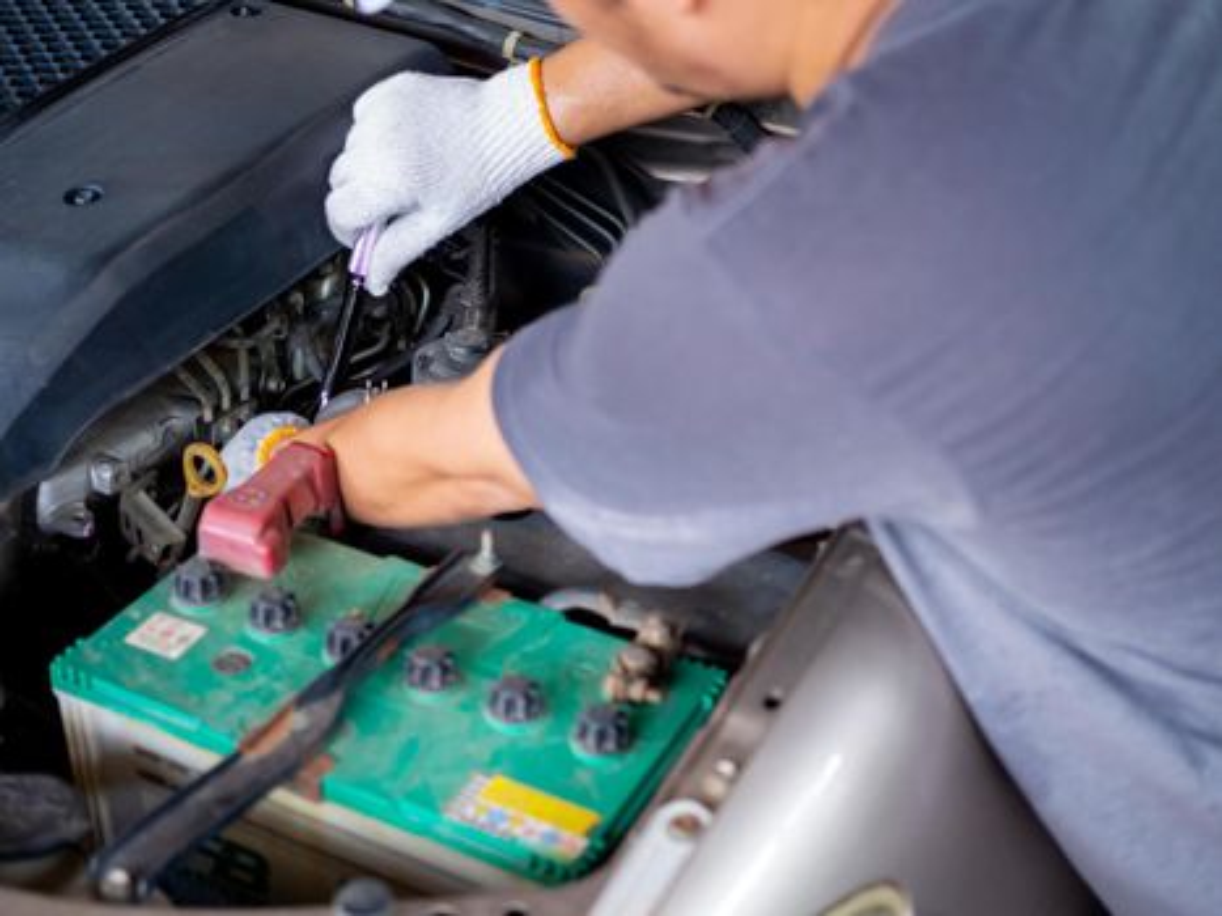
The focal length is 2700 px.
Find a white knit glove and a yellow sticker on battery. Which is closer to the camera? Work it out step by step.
White knit glove: pixel (435, 160), depth ≈ 145.6 cm
Yellow sticker on battery: pixel (524, 815), depth ≈ 114.4 cm
Comparison: 114.4 < 145.6
Answer: yellow sticker on battery
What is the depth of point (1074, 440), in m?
1.063
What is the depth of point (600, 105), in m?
1.495
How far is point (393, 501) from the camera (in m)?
1.276
